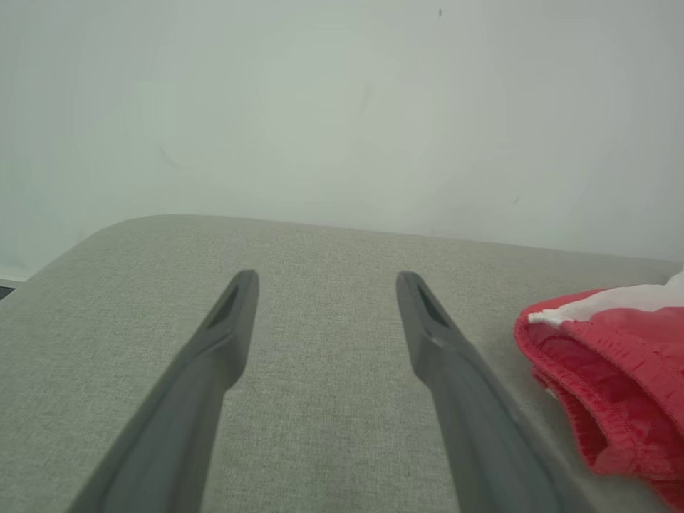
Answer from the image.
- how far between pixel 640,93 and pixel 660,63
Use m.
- 0.043 m
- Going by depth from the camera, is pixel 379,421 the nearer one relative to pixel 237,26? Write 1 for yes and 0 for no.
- 1
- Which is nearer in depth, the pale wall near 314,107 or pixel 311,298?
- pixel 311,298
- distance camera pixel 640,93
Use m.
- 0.483 m
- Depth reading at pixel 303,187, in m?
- 0.561 m
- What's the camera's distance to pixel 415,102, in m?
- 0.496 m
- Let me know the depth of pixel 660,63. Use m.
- 0.464 m
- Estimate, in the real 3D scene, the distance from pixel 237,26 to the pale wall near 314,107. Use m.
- 0.149 m
